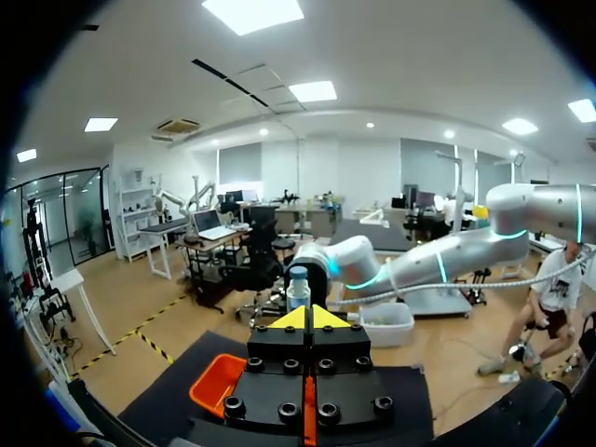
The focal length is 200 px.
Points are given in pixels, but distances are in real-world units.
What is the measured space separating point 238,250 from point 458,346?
2834mm

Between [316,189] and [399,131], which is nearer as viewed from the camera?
[399,131]

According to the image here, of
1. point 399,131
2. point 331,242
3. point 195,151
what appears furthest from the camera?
point 195,151

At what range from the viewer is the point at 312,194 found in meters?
4.931

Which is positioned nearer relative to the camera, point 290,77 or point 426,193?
point 290,77

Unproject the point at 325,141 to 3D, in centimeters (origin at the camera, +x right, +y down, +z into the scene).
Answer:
(44.9, -228.7, 453.8)

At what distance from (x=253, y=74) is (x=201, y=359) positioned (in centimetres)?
261.5

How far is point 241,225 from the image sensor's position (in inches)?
86.85

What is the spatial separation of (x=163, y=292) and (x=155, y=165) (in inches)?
132.81

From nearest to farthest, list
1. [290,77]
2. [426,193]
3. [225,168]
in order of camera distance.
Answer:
1. [290,77]
2. [426,193]
3. [225,168]

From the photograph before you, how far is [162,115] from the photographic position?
2.142 metres

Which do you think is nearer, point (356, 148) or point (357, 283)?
point (357, 283)

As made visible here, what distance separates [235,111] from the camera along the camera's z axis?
283.5cm

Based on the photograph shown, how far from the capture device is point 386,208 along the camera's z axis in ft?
14.027

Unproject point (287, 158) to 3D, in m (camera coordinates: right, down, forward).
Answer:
(-0.538, -1.985, 5.017)

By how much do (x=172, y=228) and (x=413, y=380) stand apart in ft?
10.249

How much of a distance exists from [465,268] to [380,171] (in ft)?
15.511

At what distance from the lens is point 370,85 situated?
6.504ft

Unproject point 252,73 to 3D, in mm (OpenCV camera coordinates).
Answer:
(-634, -1860, 1673)

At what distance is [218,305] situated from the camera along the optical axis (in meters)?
1.907

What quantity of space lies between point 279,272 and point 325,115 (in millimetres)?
2902

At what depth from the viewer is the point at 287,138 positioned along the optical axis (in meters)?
4.777

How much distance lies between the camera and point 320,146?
15.105 ft
